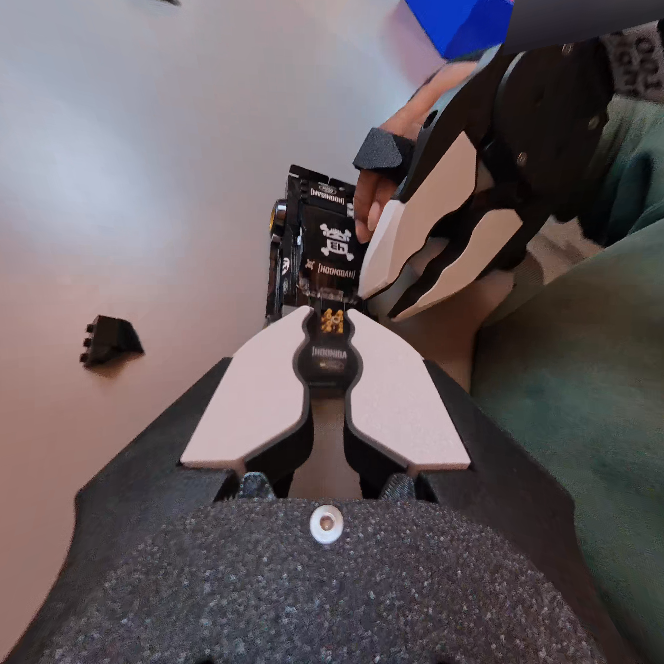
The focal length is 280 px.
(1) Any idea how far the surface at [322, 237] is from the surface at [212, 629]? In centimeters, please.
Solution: 18.1 centimeters.
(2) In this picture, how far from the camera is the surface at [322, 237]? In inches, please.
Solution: 7.3 inches.
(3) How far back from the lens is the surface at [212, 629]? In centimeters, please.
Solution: 3.8 centimeters.
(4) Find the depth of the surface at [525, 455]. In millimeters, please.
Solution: 65 millimeters.
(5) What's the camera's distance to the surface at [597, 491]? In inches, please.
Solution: 6.1 inches.
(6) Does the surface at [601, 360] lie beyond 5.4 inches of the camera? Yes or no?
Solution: Yes.
